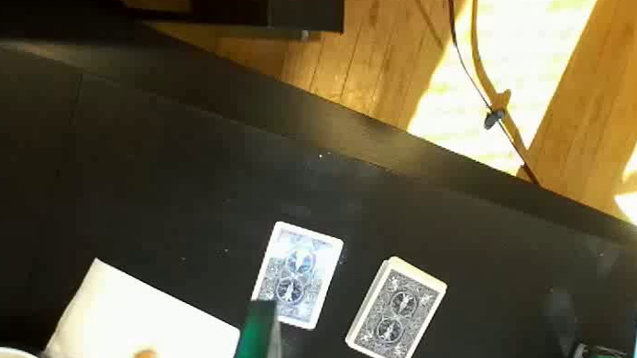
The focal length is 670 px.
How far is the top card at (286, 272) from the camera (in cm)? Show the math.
Real span ~ 6.6 cm
Edges: (261, 264), (328, 286)
Apparent span = sqrt((328 - 261)**2 + (286 - 264)**2) = 71 px
Depth = focal length * real span / apparent span = 670 * 6.6 / 71 = 62.3 cm
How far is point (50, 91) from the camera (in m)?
0.557
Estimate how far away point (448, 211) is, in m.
0.634
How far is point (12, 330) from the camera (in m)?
0.587
